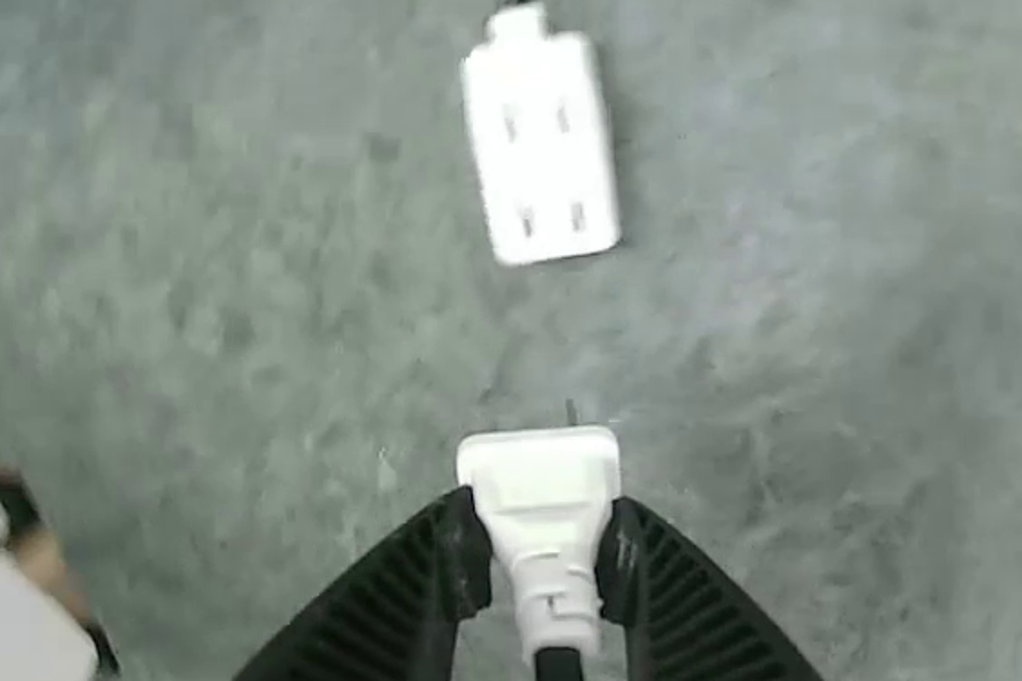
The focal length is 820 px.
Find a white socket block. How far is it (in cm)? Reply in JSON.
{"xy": [540, 136], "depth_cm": 20.4}
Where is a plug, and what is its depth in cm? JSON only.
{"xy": [539, 475], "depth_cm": 13.1}
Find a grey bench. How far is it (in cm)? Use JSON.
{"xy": [870, 321], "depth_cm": 24.1}
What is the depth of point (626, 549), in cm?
12.1
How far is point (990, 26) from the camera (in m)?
0.21
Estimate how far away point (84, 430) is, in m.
0.22
